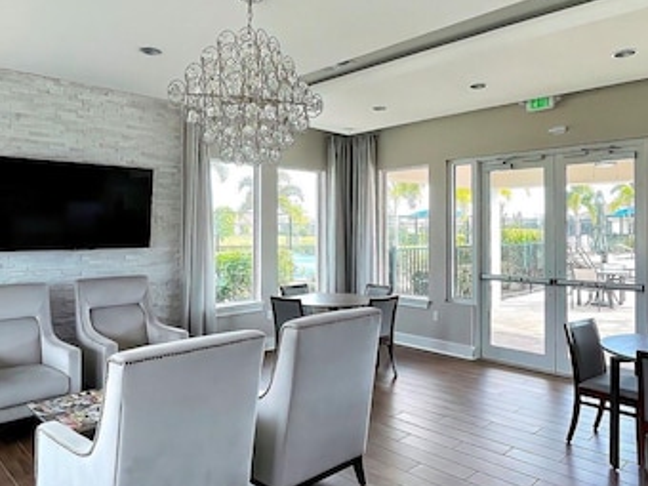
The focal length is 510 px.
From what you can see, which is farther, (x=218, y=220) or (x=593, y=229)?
(x=218, y=220)

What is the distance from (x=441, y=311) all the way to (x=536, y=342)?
3.97 feet

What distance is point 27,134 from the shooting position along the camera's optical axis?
4.64 meters

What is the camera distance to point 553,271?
5235 millimetres

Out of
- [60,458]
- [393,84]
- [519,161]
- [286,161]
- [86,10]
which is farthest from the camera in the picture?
[286,161]

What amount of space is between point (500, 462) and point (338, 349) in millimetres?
1525

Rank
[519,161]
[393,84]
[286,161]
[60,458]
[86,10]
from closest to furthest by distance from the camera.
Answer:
[60,458], [86,10], [393,84], [519,161], [286,161]

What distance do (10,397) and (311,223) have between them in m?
4.14

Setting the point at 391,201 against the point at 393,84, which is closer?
the point at 393,84

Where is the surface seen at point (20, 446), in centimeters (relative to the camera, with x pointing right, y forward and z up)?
(-212, 376, -143)

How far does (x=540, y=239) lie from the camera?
5.39m

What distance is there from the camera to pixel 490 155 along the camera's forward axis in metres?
5.72

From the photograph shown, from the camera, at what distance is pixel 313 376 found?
2574mm

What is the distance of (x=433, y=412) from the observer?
4.20 meters

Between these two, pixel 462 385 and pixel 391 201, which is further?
pixel 391 201

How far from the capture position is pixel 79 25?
3399 mm

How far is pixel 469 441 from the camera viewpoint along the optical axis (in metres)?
3.61

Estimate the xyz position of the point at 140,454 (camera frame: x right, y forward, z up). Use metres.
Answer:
(-0.68, 1.98, -0.79)

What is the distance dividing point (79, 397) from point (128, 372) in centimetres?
183

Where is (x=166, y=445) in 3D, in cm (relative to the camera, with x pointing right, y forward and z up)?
(-60, 205, -79)

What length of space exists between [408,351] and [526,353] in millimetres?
1442

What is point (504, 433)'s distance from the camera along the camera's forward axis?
372 cm

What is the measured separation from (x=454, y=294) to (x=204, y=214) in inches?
123
